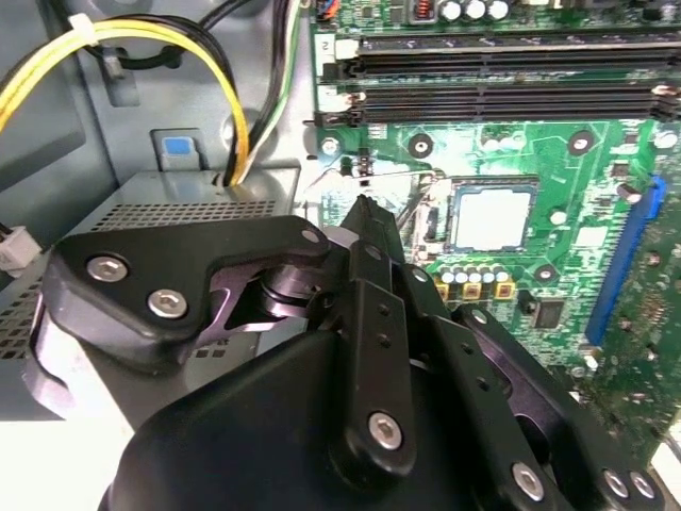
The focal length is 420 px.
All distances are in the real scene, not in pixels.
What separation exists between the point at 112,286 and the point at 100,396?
1.8 centimetres

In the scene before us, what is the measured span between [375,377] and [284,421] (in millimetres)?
17

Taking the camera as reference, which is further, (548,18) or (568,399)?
(548,18)

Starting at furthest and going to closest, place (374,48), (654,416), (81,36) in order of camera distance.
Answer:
(654,416), (374,48), (81,36)

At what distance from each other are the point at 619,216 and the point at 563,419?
6.49 inches

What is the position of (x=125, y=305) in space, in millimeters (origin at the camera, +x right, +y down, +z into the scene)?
(-35, 9, 69)

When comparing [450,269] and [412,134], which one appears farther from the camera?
[450,269]

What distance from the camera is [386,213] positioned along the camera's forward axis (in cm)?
16.8

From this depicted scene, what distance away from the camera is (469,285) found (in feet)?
0.765

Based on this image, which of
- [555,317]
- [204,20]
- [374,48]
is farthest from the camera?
[555,317]

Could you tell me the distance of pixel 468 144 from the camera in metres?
0.199

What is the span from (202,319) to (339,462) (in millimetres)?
34

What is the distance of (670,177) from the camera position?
0.204 m

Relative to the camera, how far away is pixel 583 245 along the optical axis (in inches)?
8.92

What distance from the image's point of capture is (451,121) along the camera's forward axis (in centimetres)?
19.2

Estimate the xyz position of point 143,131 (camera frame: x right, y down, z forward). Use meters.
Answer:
(-0.098, -0.060, 0.209)

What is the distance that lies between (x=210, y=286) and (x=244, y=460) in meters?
0.035

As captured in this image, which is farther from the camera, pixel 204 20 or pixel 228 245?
pixel 204 20

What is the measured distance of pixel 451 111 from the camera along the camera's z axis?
0.612ft

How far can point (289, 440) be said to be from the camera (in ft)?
0.212

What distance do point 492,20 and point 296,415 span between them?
0.543 feet

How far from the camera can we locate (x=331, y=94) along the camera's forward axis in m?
0.174

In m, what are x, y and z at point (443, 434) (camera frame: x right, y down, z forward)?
(0.020, 0.034, 0.079)
